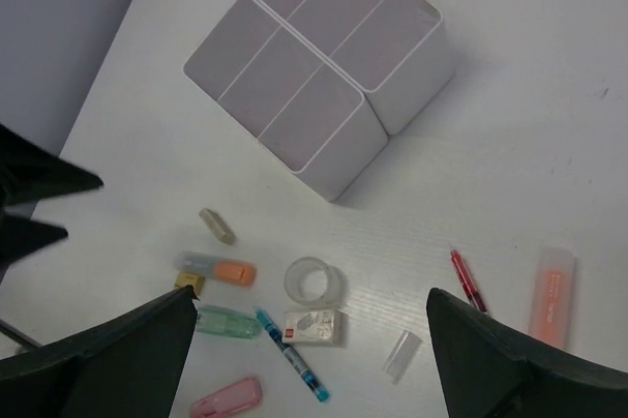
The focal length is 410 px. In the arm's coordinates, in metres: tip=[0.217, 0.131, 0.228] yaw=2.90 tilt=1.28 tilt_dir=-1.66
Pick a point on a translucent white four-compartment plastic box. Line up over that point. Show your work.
Translucent white four-compartment plastic box: at (348, 155)
Going straight down, the gripper lands at: (445, 356)
Gap right in the picture ≈ -0.062 m
Gap up in the picture ≈ 0.182 m
Picture right, in the arm's axes = (cos(yaw), sin(yaw)) = (cos(2.90), sin(2.90)) = (-0.971, 0.239)
Picture up, in the arm's axes = (-sin(yaw), cos(yaw)) = (-0.239, -0.971)
Move = gap right × picture right + gap up × picture up = -0.062 × (-0.971, 0.239) + 0.182 × (-0.239, -0.971) = (0.017, -0.192) m
New position = tip + move = (0.217, 0.131) + (0.017, -0.192) = (0.234, -0.061) m
Length of the move = √(0.017² + (-0.192)²) = 0.193 m
Lined up to begin with (within 0.02 m)? 0.193 ≥ 0.02, so no
